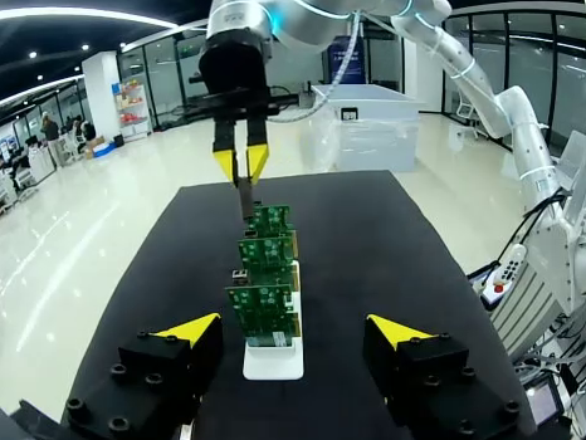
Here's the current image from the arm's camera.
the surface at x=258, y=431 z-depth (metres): 0.238
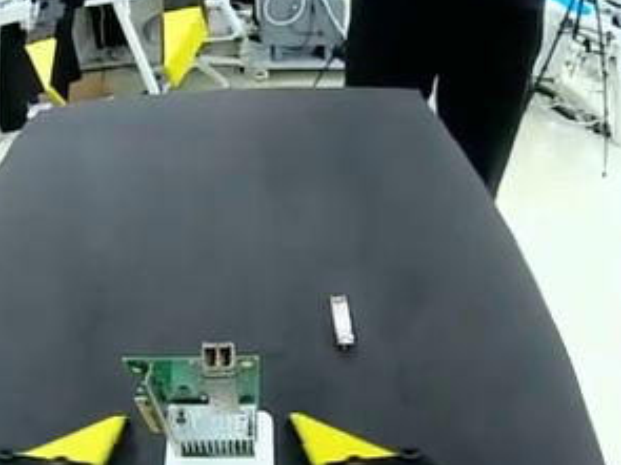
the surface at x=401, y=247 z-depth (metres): 0.455
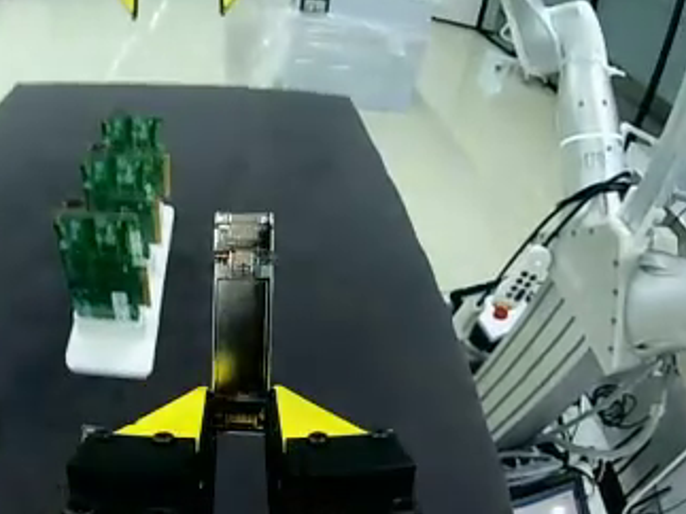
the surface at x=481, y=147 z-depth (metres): 2.804
